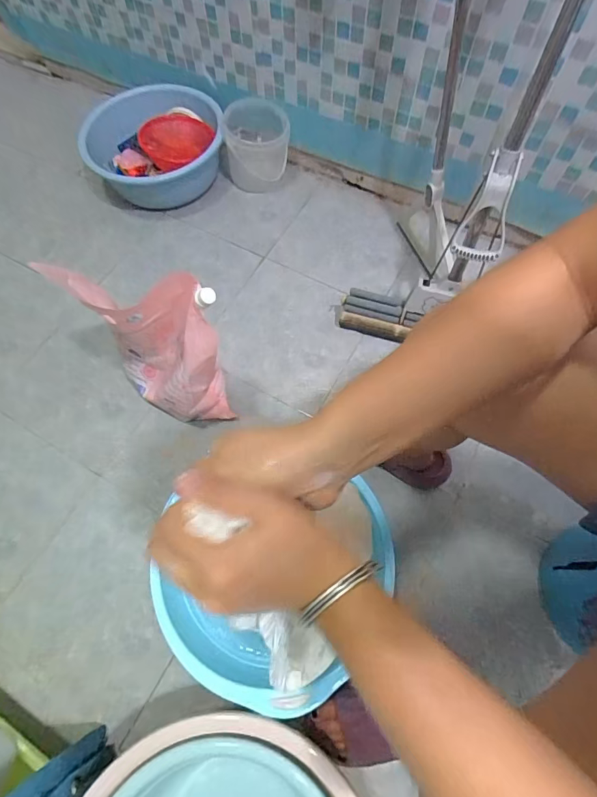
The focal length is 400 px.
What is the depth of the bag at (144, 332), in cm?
69.9
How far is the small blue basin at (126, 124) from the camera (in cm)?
106.0
